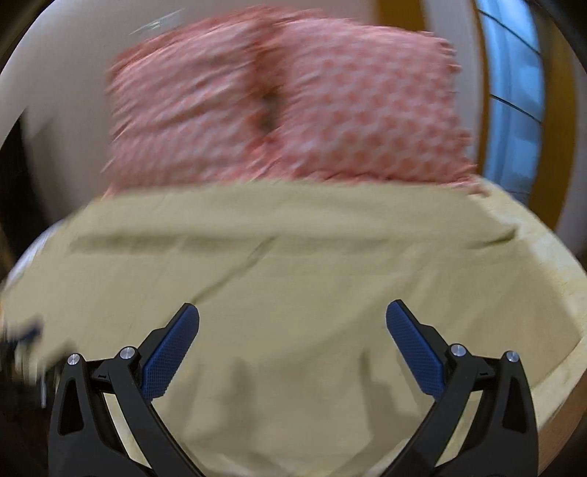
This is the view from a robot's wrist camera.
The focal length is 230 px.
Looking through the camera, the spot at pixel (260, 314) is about 0.169 metres away.
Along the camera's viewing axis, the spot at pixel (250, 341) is 0.151 metres out.
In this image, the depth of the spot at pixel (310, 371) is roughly 0.127 metres.
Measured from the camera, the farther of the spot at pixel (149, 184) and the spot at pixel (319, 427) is the spot at pixel (149, 184).
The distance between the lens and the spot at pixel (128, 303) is 0.174 metres.
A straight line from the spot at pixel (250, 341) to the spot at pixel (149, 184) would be 0.444 metres long.
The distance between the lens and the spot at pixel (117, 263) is 0.230 metres.
